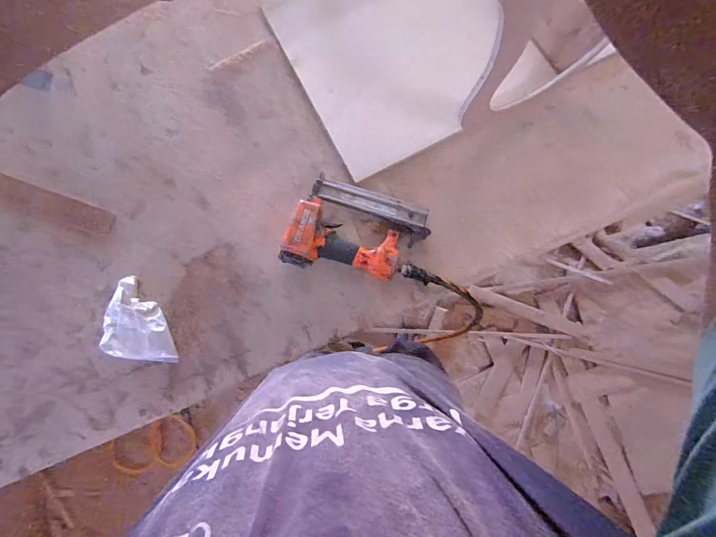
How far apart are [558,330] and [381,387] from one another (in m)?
1.270

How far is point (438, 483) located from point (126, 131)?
80.2 cm

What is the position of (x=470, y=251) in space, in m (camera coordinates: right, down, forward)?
(0.187, -0.029, 0.707)

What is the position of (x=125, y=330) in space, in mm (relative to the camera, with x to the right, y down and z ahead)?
(-399, 106, 648)

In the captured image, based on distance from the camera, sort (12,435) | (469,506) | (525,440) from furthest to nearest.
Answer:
(525,440)
(12,435)
(469,506)

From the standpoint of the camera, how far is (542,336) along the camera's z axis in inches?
56.77

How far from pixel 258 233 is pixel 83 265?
13.67 inches

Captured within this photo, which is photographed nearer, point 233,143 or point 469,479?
point 469,479

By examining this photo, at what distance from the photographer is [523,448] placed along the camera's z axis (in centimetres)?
136.5

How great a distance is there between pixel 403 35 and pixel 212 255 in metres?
0.523

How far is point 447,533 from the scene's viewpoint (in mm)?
185

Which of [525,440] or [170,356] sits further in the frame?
[525,440]

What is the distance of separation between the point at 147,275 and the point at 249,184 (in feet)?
0.831

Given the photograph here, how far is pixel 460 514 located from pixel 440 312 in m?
1.272

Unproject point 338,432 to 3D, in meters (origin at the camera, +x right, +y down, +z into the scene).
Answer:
(-0.015, 0.116, 0.284)

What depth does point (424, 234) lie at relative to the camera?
70.5 centimetres

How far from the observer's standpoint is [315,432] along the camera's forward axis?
286 millimetres

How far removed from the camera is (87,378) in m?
0.693

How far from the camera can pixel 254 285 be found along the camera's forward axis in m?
0.707

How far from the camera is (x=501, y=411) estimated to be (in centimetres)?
141.4

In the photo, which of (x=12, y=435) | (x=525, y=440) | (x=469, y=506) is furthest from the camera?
(x=525, y=440)

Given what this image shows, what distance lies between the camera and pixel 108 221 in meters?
0.712
